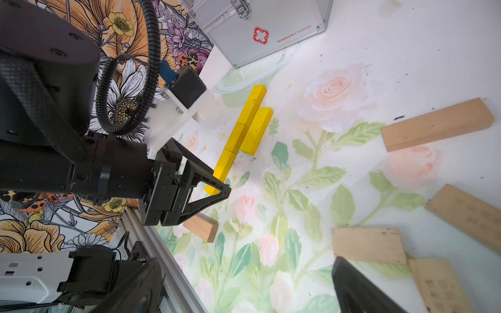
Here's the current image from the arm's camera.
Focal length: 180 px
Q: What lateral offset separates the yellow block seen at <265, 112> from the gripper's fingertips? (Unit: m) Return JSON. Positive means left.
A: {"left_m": -0.034}
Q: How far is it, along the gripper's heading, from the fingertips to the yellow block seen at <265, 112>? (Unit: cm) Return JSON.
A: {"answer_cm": 27.9}
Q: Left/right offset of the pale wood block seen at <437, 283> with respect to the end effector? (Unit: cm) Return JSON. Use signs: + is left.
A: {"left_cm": -15.5}
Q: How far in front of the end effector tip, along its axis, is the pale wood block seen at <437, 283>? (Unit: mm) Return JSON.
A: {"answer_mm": 26}
